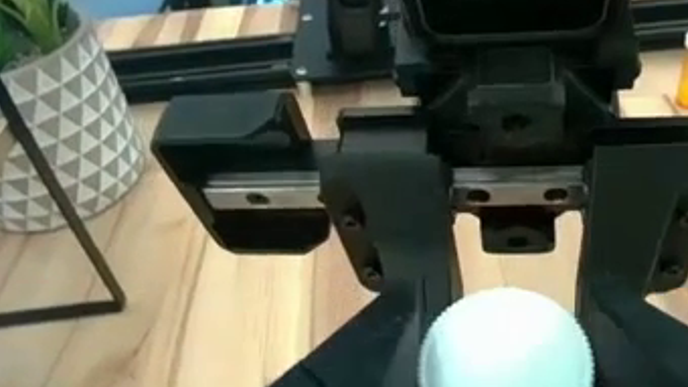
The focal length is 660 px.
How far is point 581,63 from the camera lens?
15.2cm

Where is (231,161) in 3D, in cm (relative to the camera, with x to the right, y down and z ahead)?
(-2.8, -0.8, 17.3)

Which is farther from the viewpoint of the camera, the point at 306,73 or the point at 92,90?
the point at 306,73

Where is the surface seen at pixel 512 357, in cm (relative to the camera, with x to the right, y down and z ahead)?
(2.4, 2.3, 8.9)

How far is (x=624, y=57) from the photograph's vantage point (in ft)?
0.489

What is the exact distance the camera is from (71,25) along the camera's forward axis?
48.4 cm

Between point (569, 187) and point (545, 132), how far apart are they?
0.017 m

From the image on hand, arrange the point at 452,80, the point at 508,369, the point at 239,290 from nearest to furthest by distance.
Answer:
the point at 508,369, the point at 452,80, the point at 239,290

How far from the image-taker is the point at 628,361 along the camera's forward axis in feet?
0.257

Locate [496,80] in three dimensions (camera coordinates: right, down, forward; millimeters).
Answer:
(36, -27, 151)

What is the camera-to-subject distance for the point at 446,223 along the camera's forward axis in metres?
0.148

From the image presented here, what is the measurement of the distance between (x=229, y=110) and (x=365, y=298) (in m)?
0.269

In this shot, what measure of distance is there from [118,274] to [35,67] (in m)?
0.143

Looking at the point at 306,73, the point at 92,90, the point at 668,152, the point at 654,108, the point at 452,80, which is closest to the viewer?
the point at 668,152

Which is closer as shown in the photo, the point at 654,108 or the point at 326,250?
the point at 326,250

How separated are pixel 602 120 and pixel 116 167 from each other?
0.430 m

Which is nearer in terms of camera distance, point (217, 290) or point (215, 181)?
point (215, 181)

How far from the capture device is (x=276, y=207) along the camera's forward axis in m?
0.183

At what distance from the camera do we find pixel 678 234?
14.3cm

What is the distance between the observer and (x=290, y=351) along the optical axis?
39.7 cm

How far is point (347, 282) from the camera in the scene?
431 millimetres

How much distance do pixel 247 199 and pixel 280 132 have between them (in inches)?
1.06
